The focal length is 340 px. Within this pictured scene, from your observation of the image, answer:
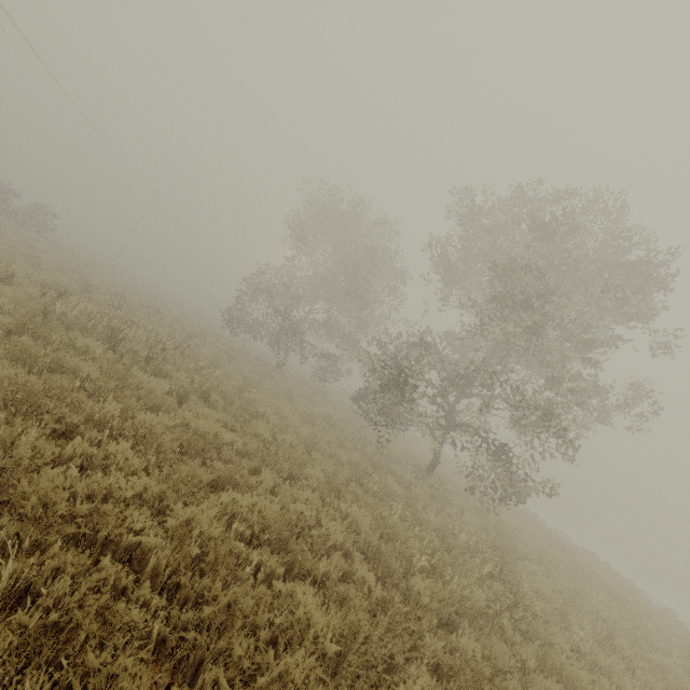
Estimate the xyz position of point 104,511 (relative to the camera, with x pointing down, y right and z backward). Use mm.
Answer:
(1712, -2476, -3545)

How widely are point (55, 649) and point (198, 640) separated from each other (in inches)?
39.9

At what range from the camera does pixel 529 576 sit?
978cm

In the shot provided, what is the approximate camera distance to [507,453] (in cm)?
1212

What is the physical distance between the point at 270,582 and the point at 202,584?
48.1 inches

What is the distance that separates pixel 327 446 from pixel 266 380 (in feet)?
24.9

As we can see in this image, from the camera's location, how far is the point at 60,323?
9688 mm

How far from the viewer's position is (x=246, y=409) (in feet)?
33.9

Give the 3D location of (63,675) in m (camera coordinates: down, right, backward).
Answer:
(2.10, -1.79, -2.19)

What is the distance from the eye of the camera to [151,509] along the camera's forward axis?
430cm

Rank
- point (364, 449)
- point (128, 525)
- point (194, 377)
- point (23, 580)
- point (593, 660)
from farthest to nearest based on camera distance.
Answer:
point (364, 449) → point (194, 377) → point (593, 660) → point (128, 525) → point (23, 580)

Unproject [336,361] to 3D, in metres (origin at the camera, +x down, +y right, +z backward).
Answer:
(1.22, -0.59, -25.17)

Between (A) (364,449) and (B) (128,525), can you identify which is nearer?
(B) (128,525)

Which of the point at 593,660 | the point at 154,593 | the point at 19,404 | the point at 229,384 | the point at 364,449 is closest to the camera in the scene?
the point at 154,593

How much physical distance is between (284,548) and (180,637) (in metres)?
1.89

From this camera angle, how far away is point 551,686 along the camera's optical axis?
15.9ft

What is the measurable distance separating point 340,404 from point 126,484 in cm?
1972

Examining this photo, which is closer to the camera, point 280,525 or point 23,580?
point 23,580

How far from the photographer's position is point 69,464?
4.16 meters

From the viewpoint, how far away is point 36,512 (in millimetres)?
3135

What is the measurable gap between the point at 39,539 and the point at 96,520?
1.62ft

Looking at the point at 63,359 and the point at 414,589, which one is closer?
the point at 414,589

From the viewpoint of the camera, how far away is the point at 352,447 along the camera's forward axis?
13.1 meters
